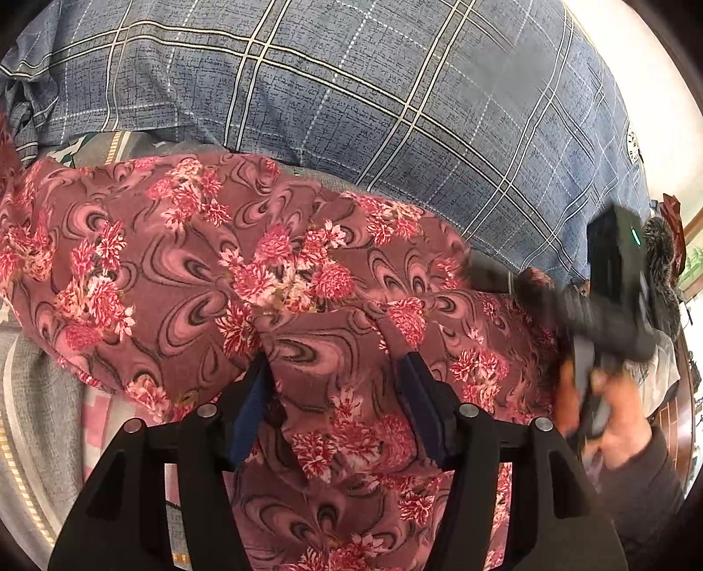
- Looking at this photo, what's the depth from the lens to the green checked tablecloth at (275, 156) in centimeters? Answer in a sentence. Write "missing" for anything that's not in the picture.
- missing
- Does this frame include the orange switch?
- no
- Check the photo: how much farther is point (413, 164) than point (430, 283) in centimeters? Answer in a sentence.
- Point (413, 164) is farther by 7.4 cm.
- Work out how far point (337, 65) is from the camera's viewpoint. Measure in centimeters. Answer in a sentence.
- That's 17.8 cm.
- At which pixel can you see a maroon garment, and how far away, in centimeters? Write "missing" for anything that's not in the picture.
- (176, 272), 11.4 cm
